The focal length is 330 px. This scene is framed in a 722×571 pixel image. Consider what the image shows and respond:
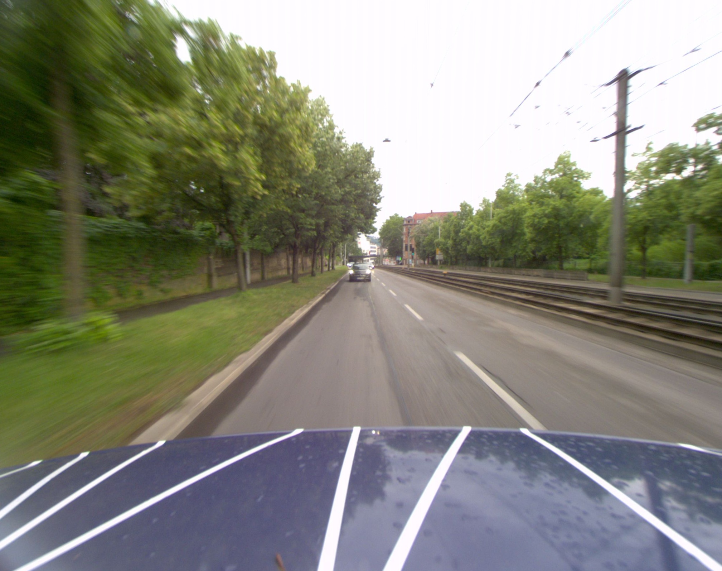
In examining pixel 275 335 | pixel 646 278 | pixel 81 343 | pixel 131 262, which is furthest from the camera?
pixel 646 278

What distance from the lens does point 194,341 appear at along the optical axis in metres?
6.00

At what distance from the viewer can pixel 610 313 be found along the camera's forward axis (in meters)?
9.47

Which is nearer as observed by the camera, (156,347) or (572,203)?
(156,347)

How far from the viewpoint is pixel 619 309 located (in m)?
10.1

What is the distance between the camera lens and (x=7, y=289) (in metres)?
6.63

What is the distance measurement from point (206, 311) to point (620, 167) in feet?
43.4

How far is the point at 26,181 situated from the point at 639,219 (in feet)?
96.2

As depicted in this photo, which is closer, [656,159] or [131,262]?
[131,262]

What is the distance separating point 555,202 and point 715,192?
16.1 m

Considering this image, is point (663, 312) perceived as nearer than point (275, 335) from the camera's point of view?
No

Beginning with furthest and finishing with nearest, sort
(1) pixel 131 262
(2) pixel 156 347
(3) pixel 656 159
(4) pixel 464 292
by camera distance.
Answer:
(3) pixel 656 159 > (4) pixel 464 292 > (1) pixel 131 262 > (2) pixel 156 347

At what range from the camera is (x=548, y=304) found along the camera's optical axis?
12.0 metres

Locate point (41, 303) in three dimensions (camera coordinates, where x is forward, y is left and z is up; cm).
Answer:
(690, 682, -38)

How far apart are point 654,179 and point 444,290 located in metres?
17.8

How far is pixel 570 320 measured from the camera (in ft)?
28.6

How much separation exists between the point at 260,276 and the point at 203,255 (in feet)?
29.2

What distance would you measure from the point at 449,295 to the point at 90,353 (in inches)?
518

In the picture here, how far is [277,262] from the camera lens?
29047 millimetres

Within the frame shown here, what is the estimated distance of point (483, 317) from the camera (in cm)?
950

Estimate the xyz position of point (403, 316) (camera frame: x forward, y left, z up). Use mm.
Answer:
(9708, -1246, -892)

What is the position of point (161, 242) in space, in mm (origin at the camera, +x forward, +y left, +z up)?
(11996, 7437, 1613)

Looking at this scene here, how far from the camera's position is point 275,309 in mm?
9910
